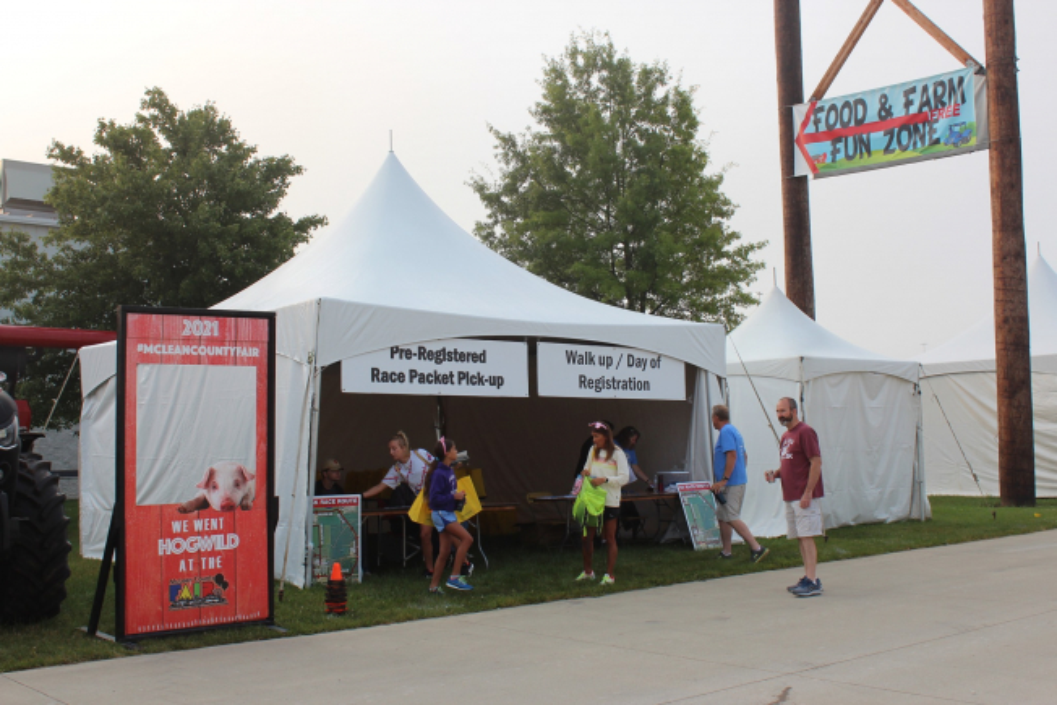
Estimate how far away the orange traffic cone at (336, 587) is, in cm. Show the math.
Edges: (336, 561), (336, 613)
Actual size ~ 39.7 cm
Size in pixels = 613 - 561 = 52 px
Focal length ~ 960 px
Distance from the camera = focal length * actual size / size in pixels = 960 * 39.7 / 52 = 732.9 cm
